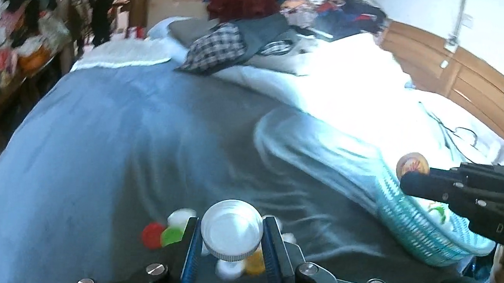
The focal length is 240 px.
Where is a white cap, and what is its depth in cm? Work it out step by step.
Pixel: (231, 225)
Opposite edges: (231, 199), (231, 261)
Size in pixels = 261 - 199 = 62 px
True size ≈ 3.1 cm
Distance = focal length × true size / size in pixels = 240 × 3.1 / 62 = 12.0 cm
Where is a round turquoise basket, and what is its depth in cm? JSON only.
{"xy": [395, 211], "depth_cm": 30.9}
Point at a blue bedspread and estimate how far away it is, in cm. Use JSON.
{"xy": [117, 149], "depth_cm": 39.0}
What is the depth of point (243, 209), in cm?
11.6
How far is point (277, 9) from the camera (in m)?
1.497
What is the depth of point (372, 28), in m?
1.308
